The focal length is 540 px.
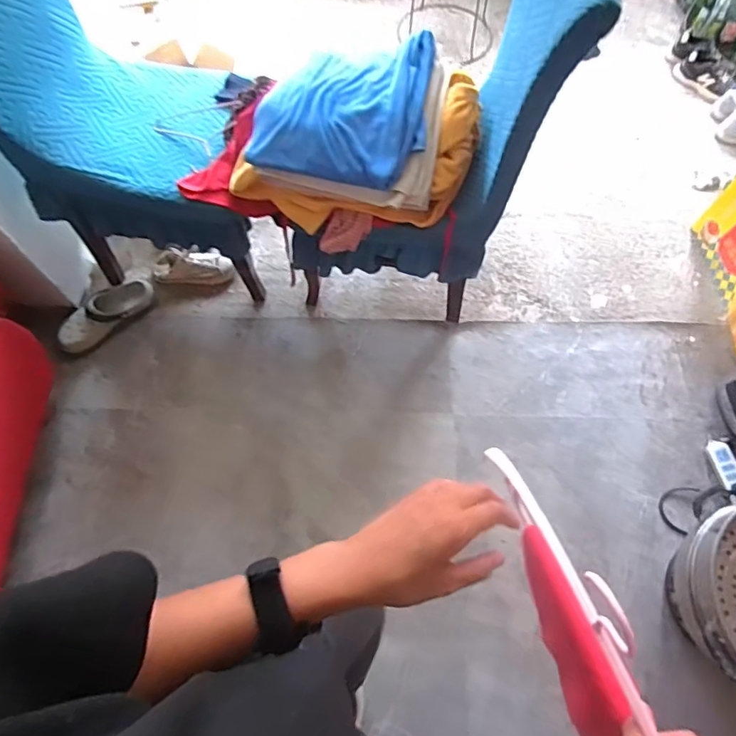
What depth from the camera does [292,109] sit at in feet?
3.333

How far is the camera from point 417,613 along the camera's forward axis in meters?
1.292

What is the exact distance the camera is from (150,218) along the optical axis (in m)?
1.243

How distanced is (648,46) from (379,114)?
1.622 meters

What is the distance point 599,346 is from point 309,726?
1.469 meters

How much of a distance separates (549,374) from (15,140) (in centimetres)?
136.2

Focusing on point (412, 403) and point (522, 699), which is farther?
point (412, 403)

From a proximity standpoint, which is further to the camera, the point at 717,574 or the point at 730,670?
the point at 717,574

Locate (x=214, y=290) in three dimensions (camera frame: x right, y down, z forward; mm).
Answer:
(-438, -234, 1577)

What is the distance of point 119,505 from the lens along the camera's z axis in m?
1.393

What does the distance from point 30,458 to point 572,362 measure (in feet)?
4.620

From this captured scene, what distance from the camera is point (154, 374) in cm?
150.6

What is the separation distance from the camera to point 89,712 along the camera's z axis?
0.227 m

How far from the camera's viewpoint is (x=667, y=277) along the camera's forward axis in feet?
5.242

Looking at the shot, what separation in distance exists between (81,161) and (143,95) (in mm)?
242

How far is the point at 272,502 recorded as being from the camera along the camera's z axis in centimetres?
139.4

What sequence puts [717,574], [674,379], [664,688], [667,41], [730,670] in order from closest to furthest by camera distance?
[730,670] < [717,574] < [664,688] < [674,379] < [667,41]

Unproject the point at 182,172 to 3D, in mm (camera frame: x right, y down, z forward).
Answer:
(-409, -441, 1196)

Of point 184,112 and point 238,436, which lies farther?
point 238,436

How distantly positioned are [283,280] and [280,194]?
493mm

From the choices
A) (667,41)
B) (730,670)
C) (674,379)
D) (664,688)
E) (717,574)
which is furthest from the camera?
(667,41)

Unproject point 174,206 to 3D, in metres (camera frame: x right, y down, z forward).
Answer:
(-0.420, -0.361, 1.188)

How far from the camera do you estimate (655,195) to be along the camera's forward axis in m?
1.702
